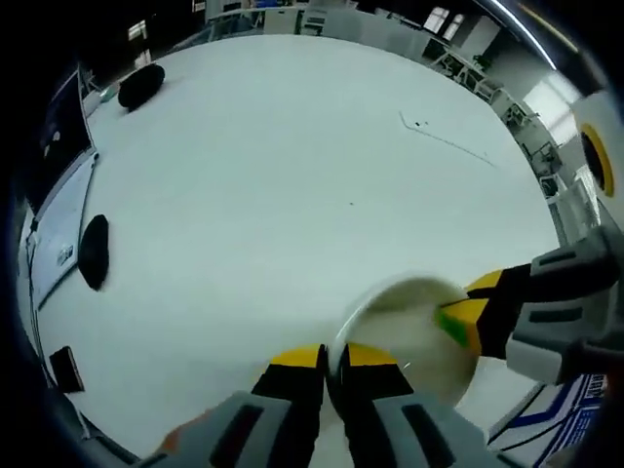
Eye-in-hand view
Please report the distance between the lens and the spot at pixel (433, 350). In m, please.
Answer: 0.114 meters from the camera.
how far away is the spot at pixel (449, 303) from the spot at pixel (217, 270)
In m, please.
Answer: 0.205 meters or so.
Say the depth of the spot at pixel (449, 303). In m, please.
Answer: 0.109 meters from the camera.
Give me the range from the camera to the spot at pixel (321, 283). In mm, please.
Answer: The camera is 207 millimeters from the spot at pixel (321, 283).
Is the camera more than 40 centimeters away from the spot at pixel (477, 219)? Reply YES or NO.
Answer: NO
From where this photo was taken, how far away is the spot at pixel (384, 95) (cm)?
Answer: I'd estimate 35.5 centimeters.
